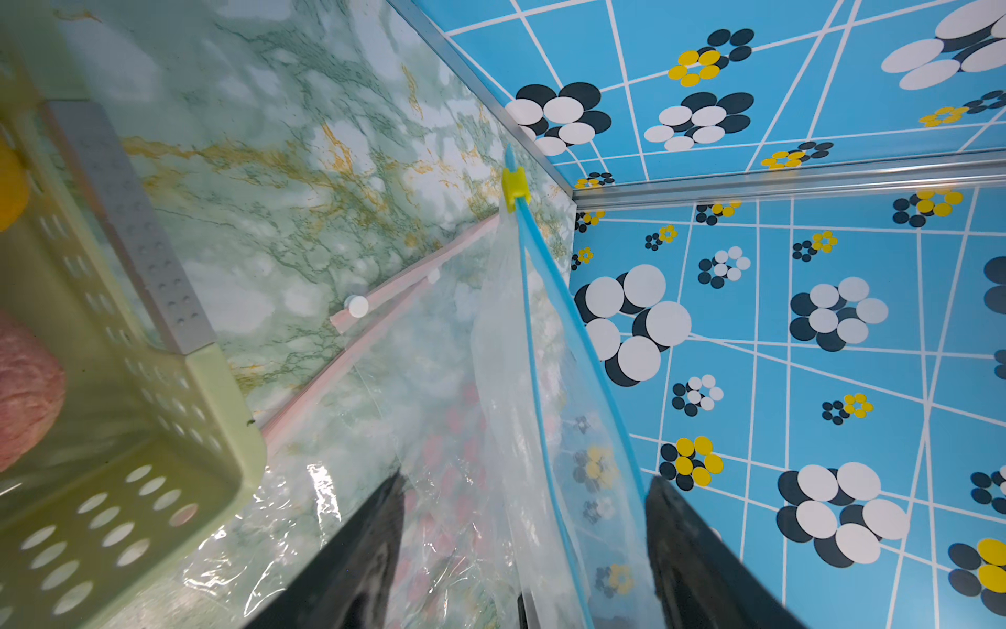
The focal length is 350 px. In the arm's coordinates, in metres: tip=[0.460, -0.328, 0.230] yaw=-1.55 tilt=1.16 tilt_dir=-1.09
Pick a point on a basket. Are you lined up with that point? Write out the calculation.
Basket: at (206, 414)
Where the gripper would land if lowered vertically: (256, 416)
Error right in the image ≈ -0.014 m
Error up in the image ≈ 0.004 m
Image right, in the arm's axes = (cos(yaw), sin(yaw)) = (cos(-1.55), sin(-1.55)) = (0.021, -1.000)
Image up, in the arm's axes = (-sin(yaw), cos(yaw)) = (1.000, 0.021)
Move = error right · image right + error up · image up = -0.014 · (0.021, -1.000) + 0.004 · (1.000, 0.021) = (0.004, 0.014) m
Goal = tip + move = (0.460, -0.328) + (0.004, 0.014) = (0.464, -0.314) m
Distance to move = √(0.004² + 0.014²) = 0.015 m
Lined up (within 0.02 m)? 0.015 < 0.02, so yes
